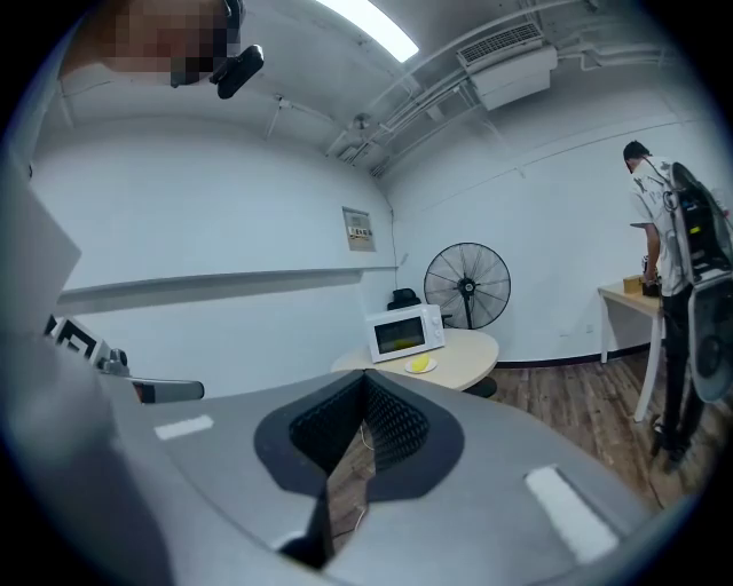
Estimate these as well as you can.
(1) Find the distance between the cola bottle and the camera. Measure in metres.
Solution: cola bottle not visible
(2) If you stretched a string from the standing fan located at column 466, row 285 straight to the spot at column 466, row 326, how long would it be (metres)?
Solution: 0.42 m
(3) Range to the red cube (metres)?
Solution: can't see any red cube
